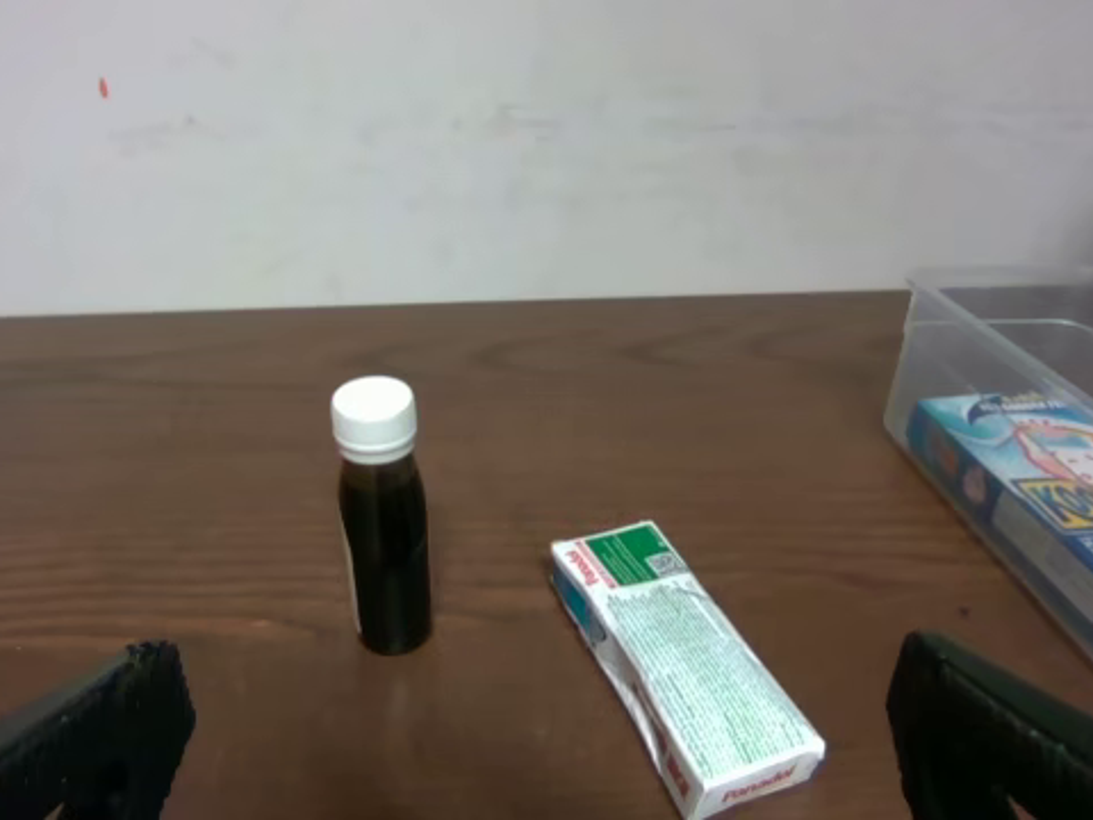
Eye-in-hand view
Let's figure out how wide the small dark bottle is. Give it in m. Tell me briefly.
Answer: 0.030 metres or so.
